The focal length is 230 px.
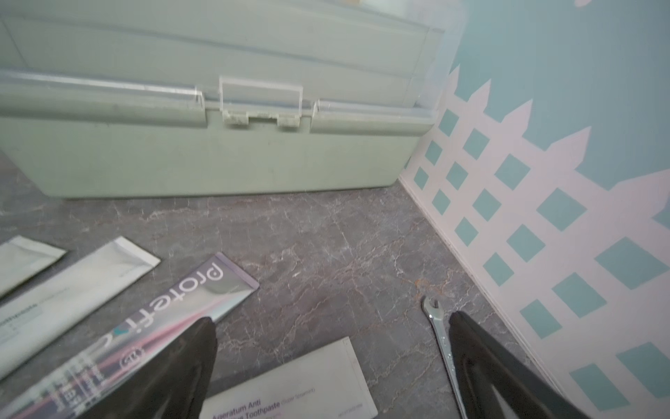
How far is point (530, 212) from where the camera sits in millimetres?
276

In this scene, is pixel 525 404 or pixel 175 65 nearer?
pixel 525 404

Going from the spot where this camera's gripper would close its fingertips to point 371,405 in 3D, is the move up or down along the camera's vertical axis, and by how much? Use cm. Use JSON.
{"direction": "down", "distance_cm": 8.1}

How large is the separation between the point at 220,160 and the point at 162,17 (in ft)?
0.372

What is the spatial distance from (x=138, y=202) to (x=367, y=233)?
0.258 m

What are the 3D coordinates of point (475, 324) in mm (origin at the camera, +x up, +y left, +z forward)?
(-40, -52, 85)

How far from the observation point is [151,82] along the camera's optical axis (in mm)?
189

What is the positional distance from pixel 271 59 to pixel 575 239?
34.7 cm

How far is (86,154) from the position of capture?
205 millimetres

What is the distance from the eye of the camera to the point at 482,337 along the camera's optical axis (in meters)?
0.079

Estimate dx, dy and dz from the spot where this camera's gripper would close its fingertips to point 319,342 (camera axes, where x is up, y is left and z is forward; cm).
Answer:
(-5.4, 0.9, 9.7)

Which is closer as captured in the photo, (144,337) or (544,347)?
(144,337)

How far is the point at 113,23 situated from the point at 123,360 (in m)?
0.221

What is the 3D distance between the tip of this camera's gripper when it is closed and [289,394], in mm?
85

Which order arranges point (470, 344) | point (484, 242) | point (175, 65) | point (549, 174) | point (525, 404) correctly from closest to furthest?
point (525, 404)
point (470, 344)
point (175, 65)
point (549, 174)
point (484, 242)

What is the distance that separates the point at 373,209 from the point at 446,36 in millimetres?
209

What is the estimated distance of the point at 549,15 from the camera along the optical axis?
0.250m

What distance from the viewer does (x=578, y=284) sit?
0.240m

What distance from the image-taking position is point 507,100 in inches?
11.43

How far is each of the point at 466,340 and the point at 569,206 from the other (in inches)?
10.09

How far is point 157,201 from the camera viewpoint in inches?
10.13

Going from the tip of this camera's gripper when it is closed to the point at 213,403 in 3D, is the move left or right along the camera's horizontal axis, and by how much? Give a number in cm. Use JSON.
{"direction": "left", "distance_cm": 6.7}

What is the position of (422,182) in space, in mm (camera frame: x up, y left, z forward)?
(40, -168, 431)

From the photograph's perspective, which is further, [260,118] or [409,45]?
[409,45]

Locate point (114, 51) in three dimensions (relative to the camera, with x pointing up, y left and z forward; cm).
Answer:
(11.4, 17.1, 18.6)

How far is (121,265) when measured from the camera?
194 mm

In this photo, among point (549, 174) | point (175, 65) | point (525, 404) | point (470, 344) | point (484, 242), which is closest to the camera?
point (525, 404)
